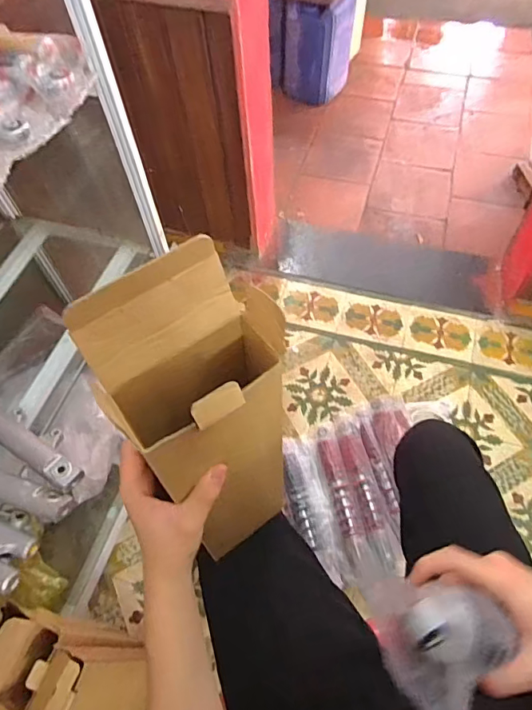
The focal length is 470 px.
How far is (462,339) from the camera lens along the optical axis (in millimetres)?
1382

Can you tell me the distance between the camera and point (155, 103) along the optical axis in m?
1.17

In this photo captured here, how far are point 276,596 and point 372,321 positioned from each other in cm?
96.5

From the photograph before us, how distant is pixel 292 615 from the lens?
0.62m

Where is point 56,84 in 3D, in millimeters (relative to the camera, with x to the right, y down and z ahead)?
(-276, -356, 620)

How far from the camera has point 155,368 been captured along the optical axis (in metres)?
0.34

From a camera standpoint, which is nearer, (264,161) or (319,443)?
(319,443)

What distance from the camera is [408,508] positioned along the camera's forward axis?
2.351 ft

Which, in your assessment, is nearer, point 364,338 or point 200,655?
point 200,655

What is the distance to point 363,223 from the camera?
1.76m

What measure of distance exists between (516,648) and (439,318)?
1172 mm

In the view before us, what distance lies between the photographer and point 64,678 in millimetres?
669

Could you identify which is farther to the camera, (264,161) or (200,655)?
(264,161)

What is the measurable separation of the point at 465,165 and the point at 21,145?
178.6 cm

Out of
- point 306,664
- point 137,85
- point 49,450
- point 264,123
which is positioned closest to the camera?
point 306,664

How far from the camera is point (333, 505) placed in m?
1.14

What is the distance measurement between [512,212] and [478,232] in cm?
14.8

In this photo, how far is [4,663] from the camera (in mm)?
693

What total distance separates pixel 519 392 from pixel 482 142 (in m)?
1.23

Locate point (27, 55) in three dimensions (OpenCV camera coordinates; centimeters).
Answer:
(-31.3, -39.2, 61.8)

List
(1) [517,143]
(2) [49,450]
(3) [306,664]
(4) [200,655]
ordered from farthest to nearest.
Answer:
(1) [517,143] → (2) [49,450] → (3) [306,664] → (4) [200,655]

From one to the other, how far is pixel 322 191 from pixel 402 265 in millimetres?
544

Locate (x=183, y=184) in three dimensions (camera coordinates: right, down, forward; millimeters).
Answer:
(-238, -491, 1356)
